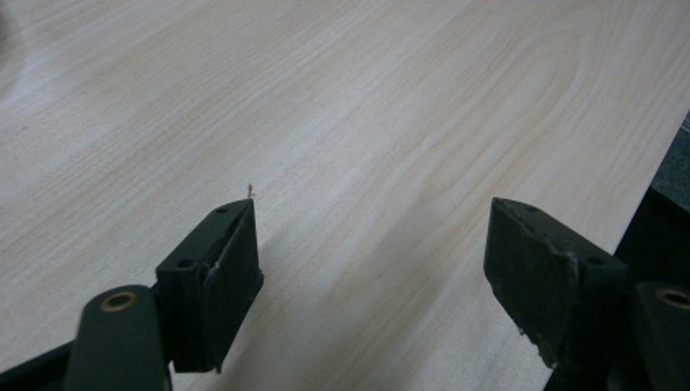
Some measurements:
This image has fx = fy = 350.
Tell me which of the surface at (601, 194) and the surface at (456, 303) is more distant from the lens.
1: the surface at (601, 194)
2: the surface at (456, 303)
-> 1: the surface at (601, 194)
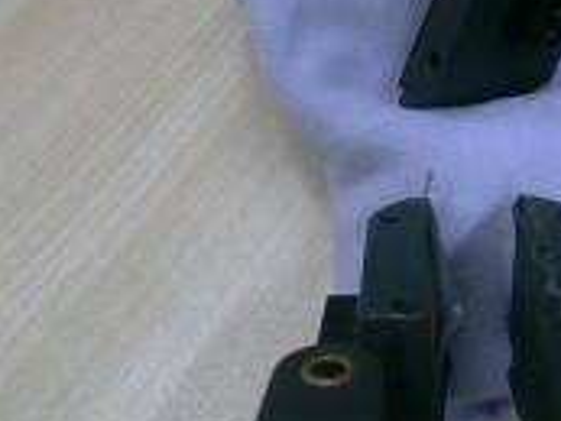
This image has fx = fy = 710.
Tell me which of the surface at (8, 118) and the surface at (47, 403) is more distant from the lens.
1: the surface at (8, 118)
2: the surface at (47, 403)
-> 1: the surface at (8, 118)
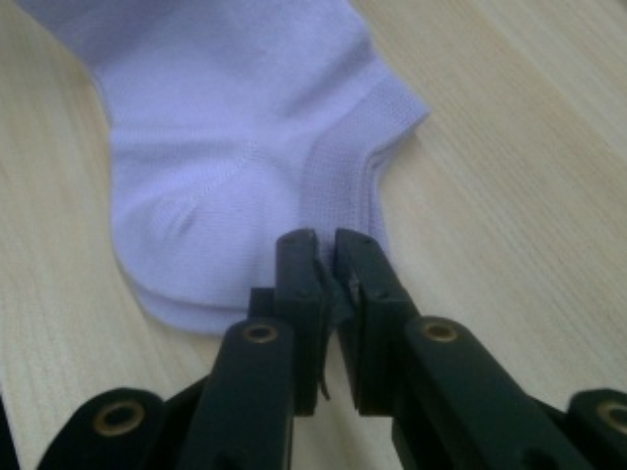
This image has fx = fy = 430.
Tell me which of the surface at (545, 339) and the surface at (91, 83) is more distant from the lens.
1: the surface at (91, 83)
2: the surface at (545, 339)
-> 1: the surface at (91, 83)
